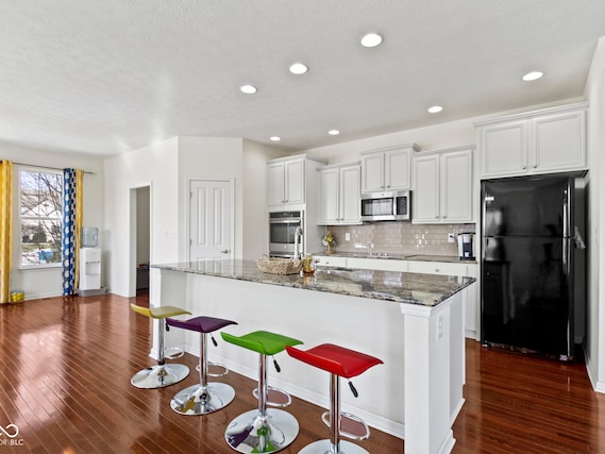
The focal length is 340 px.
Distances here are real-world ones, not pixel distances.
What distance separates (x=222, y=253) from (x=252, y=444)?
371 cm

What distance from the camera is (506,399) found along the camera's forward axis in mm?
2507

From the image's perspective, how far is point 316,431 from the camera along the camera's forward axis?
2137 millimetres

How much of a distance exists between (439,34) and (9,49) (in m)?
3.45

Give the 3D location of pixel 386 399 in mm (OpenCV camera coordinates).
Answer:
(538, 1099, 2149)

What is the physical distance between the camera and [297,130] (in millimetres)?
5041

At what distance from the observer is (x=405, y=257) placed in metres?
4.31

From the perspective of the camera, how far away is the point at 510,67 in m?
3.02

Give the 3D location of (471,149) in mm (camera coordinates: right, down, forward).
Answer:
(2063, -946, 4067)

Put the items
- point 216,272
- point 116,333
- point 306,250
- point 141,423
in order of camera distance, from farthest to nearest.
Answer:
point 306,250, point 116,333, point 216,272, point 141,423

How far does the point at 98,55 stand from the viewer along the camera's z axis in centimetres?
296

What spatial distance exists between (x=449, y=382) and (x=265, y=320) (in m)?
1.43

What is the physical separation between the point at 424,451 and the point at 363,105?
350 cm

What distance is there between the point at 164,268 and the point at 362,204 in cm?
294

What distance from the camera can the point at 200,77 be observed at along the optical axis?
3.36m

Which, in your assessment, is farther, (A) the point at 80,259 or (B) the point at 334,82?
(A) the point at 80,259

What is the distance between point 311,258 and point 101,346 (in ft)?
9.05

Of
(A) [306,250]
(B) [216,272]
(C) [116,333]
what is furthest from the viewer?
(A) [306,250]

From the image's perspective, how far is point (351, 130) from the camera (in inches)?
197

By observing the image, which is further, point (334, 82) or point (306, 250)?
point (306, 250)

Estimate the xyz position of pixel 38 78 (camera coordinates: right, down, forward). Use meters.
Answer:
(-2.57, -1.45, 3.41)

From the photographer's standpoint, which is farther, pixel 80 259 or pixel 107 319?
pixel 80 259

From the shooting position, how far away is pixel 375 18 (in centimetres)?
237
